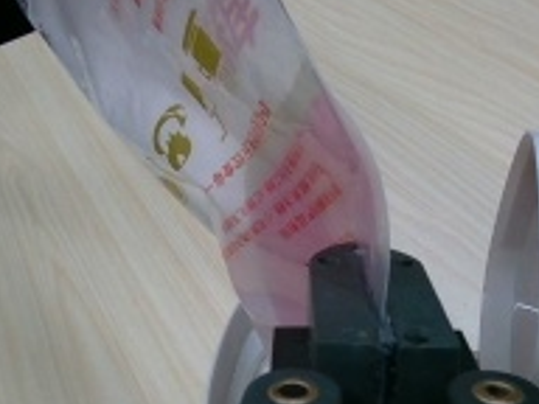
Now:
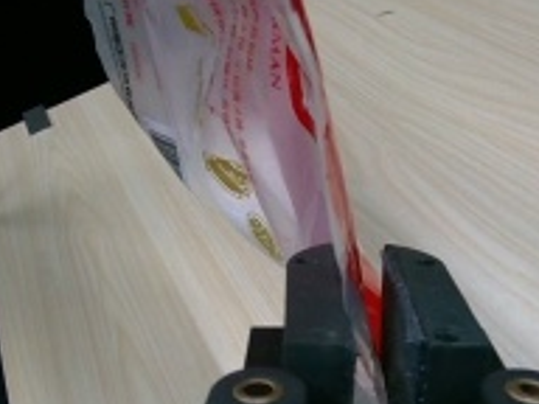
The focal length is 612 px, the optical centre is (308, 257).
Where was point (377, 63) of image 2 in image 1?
[295, 26]
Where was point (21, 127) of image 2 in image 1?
out of view
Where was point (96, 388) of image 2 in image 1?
[36, 318]
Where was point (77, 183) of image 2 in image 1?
[6, 132]
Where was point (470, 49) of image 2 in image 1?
[379, 17]
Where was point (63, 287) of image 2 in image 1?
out of view
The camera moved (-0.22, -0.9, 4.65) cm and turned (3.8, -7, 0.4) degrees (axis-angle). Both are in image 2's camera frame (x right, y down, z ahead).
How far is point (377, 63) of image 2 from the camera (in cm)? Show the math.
Same point in image 1: (295, 26)
Lens distortion: small
Without the rotation = (295, 26) rotated by (-3.8, 7, -0.4) degrees = (368, 70)
Parallax in x = 368 − 377 = -9 px, too small to triangulate
Depth ≈ 48.2 cm
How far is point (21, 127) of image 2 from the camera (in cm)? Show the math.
Same point in image 1: out of view, so can't triangulate
Depth ≈ 54.1 cm
